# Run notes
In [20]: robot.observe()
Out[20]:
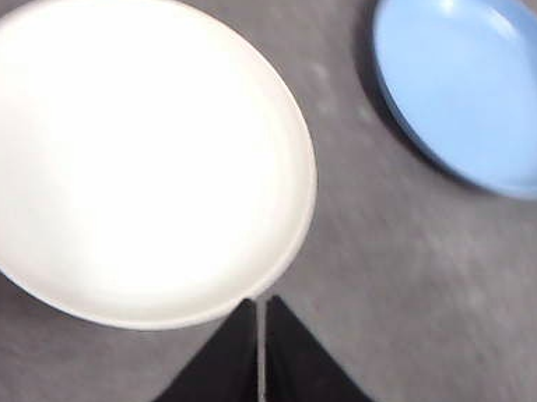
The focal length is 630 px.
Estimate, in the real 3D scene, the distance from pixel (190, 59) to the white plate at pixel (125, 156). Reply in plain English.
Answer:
It comes to 81 mm.
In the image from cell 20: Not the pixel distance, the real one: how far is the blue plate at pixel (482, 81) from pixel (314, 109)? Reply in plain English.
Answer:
Close to 165 mm.
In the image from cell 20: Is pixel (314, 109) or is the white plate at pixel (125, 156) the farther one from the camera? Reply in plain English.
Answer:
Pixel (314, 109) is the more distant one.
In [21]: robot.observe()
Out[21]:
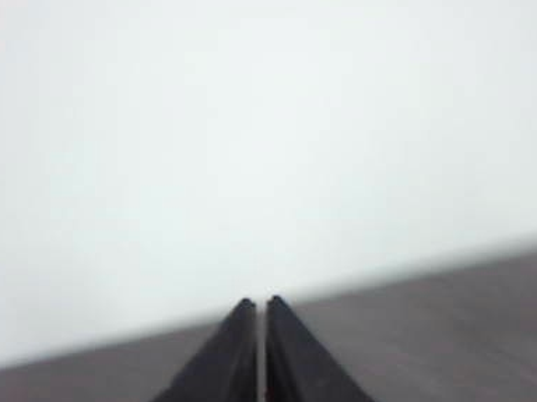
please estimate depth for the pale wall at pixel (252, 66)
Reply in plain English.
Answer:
The camera is 724 mm from the pale wall at pixel (252, 66).
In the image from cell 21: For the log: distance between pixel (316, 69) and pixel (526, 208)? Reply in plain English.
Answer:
Best guess: 414 mm.
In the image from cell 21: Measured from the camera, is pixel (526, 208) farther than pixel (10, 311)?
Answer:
Yep.
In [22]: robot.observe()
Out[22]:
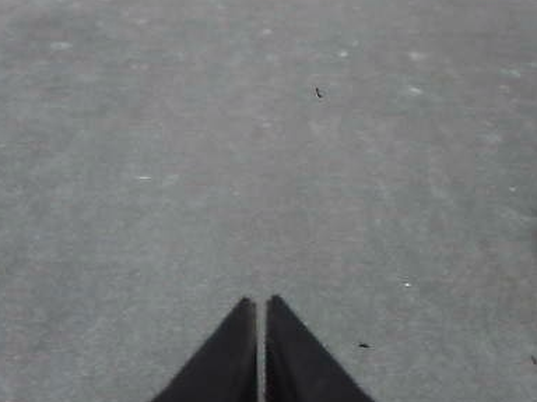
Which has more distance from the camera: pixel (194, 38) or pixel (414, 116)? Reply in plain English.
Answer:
Pixel (194, 38) is the farther one.
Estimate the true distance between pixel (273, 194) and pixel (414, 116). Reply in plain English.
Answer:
Approximately 146 mm.
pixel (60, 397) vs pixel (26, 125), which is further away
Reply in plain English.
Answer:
Probably pixel (26, 125).
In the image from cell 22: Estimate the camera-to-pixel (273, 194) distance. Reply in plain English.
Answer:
Maybe 363 mm.
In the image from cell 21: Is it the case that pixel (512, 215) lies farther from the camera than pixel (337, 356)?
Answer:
Yep.
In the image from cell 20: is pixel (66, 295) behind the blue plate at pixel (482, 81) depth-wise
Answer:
Nope.
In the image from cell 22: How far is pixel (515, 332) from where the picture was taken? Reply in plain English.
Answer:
About 289 mm.
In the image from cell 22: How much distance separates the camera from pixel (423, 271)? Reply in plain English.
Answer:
It's about 317 mm away.
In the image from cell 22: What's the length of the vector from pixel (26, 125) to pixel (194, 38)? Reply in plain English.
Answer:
My estimate is 190 mm.
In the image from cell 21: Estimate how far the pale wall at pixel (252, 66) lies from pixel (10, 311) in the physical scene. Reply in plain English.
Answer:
roughly 381 mm
